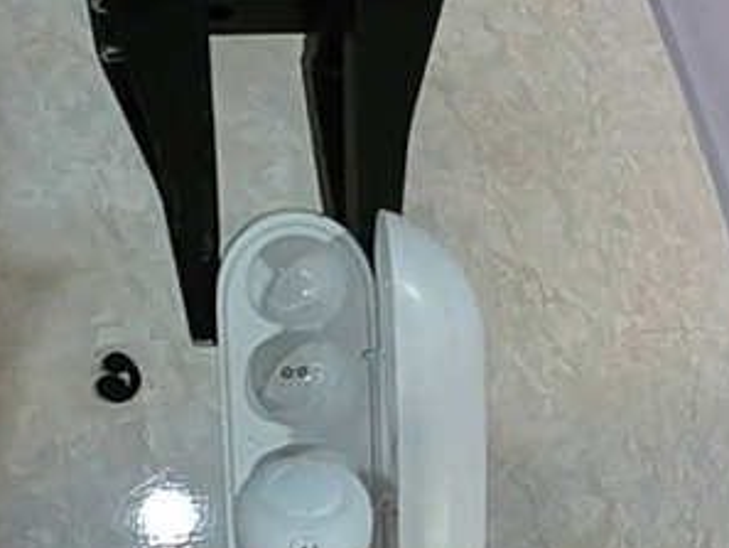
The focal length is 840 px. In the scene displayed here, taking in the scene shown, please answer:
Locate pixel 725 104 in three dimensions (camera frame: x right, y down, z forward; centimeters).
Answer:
(32.9, -14.6, 70.2)

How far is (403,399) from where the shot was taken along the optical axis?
10.9 cm

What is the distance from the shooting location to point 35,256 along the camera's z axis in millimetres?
431

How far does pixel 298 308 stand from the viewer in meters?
0.12

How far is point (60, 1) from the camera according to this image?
19.07 inches

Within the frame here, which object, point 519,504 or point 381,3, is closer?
point 381,3

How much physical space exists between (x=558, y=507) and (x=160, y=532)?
0.816ft

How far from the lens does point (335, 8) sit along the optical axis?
0.457 ft

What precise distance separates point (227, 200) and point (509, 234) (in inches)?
7.74

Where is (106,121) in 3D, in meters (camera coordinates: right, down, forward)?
(-0.152, -0.089, 0.473)

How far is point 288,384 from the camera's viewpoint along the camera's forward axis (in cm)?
12.2

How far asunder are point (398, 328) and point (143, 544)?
0.34 m

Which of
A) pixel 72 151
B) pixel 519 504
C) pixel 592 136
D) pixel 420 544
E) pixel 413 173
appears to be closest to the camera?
pixel 420 544

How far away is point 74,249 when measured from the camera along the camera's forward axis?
1.448 ft

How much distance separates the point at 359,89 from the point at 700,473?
53.2 cm

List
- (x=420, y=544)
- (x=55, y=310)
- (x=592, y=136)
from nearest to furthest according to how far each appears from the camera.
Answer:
(x=420, y=544), (x=55, y=310), (x=592, y=136)

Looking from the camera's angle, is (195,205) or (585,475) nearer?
(195,205)

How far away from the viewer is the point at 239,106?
20.23 inches

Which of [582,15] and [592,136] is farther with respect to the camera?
[582,15]

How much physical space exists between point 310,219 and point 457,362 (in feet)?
0.10

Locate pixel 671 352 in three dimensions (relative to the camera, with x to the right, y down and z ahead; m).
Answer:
(0.228, 0.061, 0.595)

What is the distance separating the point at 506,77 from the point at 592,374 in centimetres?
22.9

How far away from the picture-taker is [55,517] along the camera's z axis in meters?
0.39
